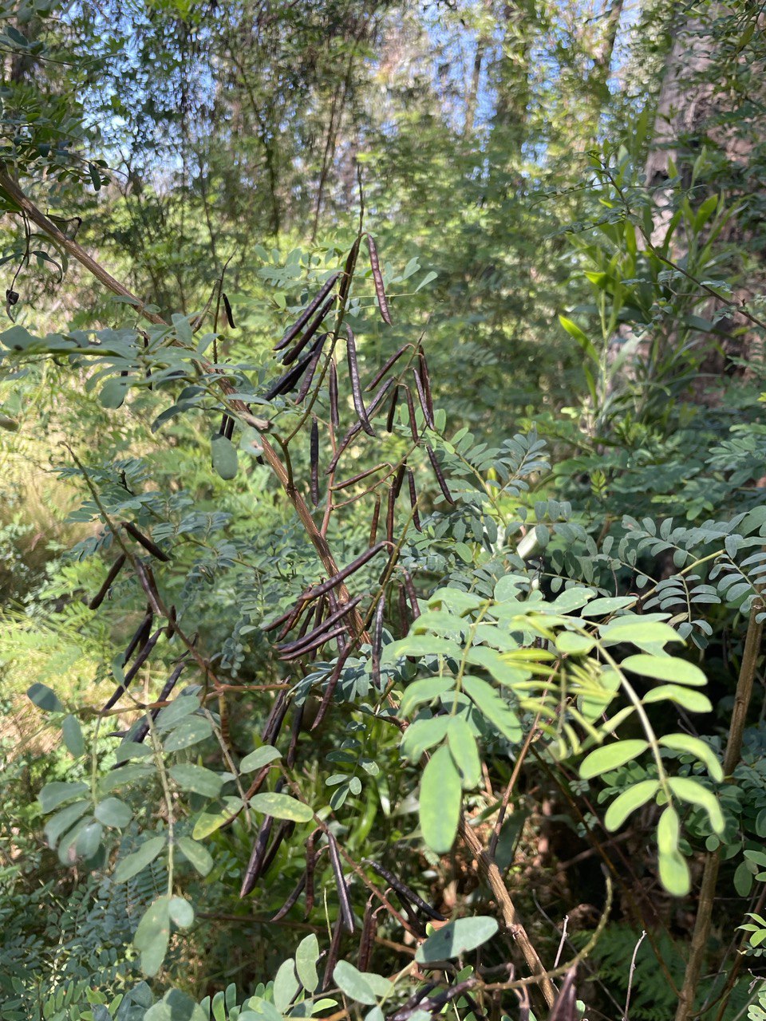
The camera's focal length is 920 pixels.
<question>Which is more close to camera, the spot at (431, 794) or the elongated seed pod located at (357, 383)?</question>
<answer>spot at (431, 794)</answer>
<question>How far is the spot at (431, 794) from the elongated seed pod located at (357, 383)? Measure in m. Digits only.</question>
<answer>0.166</answer>
